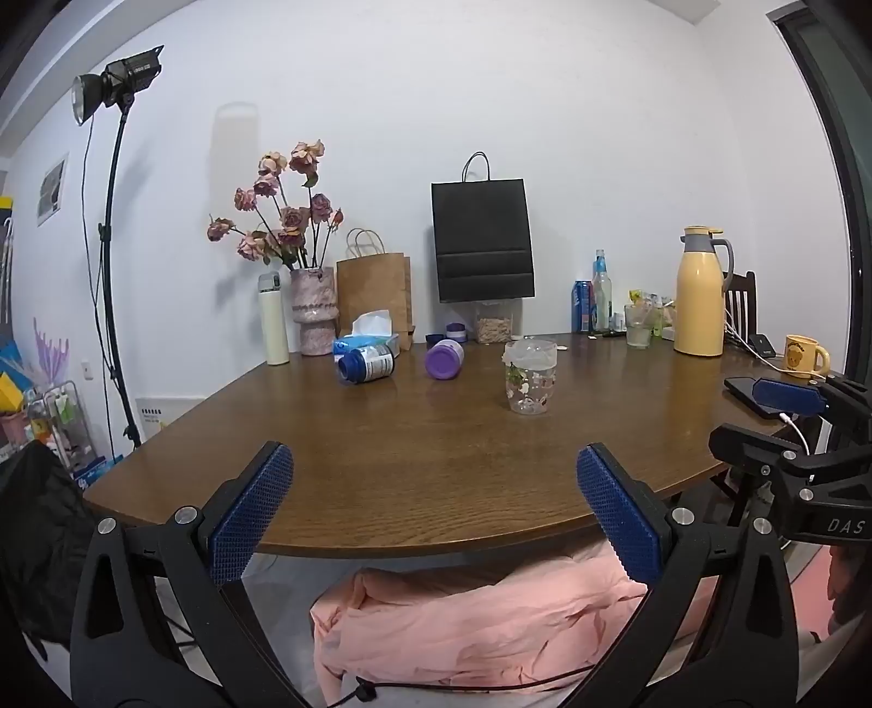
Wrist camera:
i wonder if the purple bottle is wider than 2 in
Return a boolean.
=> true
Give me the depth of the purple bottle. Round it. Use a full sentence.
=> Along the camera's viewing axis, the purple bottle is 24 in out.
